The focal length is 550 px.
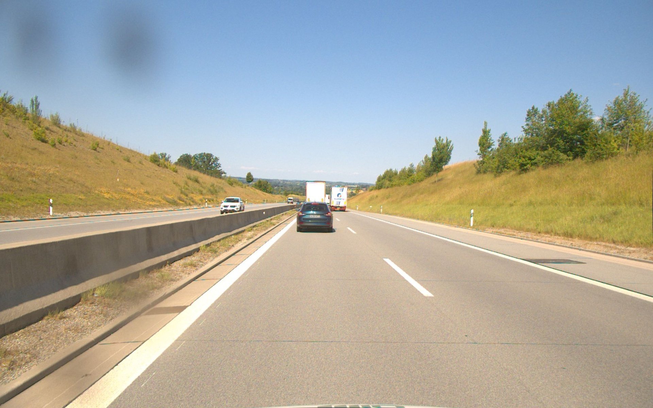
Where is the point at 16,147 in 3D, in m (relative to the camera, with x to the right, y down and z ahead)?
(-29.82, -4.82, 51.90)

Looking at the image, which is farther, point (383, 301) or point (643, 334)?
point (383, 301)

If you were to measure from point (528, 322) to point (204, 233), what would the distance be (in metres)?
11.6

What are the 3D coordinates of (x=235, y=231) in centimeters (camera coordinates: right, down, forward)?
(-392, 121, 2229)

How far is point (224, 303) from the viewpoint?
809 centimetres

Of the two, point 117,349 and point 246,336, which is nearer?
point 117,349

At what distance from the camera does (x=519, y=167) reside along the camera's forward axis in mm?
51688

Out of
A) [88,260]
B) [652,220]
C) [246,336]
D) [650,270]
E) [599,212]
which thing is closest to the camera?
[246,336]

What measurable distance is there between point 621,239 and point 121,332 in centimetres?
1863

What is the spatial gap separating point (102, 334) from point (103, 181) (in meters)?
58.4

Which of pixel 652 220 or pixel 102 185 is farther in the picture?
pixel 102 185

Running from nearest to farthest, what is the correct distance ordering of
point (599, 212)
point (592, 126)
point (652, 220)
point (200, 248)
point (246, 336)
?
point (246, 336)
point (200, 248)
point (652, 220)
point (599, 212)
point (592, 126)

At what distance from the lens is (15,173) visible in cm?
4204

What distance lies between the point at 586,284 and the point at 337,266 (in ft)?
17.6

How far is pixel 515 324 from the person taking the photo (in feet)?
23.1

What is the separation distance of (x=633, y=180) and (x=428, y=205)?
38.1 m

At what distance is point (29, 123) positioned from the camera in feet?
215

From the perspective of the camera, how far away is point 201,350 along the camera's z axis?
563 cm

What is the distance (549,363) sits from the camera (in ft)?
17.3

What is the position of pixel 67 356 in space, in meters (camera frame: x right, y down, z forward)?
(-2.57, 1.45, 5.35)

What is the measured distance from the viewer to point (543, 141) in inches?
1955

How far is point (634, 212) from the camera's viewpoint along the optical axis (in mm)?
22153

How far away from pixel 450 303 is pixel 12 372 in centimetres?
583
